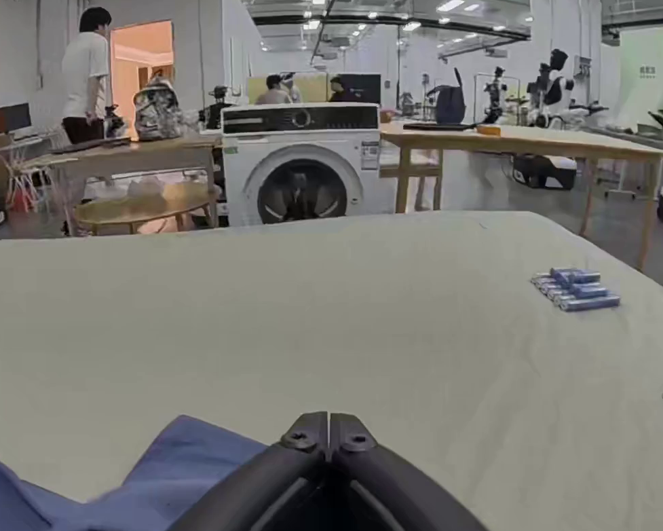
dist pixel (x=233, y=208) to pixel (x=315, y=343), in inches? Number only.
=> 42.6
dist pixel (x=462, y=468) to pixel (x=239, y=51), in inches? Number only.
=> 307.1
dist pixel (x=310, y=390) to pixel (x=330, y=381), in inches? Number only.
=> 1.0
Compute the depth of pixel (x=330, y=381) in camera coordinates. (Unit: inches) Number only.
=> 17.1
